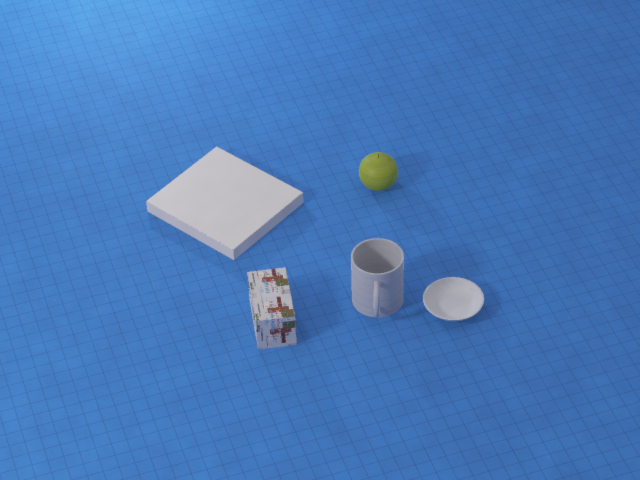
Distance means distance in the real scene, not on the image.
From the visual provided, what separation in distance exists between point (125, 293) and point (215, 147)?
38.9cm

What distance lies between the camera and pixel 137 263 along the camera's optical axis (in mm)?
3535

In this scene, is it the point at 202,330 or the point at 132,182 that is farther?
the point at 132,182

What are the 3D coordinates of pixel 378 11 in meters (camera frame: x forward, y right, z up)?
(4.061, 0.120, 0.469)

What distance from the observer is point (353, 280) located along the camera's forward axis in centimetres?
339.8

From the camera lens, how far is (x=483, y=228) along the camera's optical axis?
3.576 metres

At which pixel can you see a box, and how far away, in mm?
[272, 308], 3343 mm

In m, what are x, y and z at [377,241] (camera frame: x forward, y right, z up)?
(3.416, 0.099, -0.003)

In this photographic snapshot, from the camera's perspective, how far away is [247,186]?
3638mm

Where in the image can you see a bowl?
(453, 299)

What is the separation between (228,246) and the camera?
138.66 inches

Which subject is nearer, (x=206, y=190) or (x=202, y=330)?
(x=202, y=330)

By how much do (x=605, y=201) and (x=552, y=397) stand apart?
1.637ft

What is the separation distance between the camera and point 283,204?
3599mm

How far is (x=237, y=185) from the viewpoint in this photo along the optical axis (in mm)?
3641

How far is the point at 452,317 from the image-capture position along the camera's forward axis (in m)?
3.409

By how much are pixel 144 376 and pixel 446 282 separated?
55.2 cm

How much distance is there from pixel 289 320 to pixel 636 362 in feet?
1.927

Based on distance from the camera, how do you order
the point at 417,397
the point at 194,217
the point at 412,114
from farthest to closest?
the point at 412,114
the point at 194,217
the point at 417,397
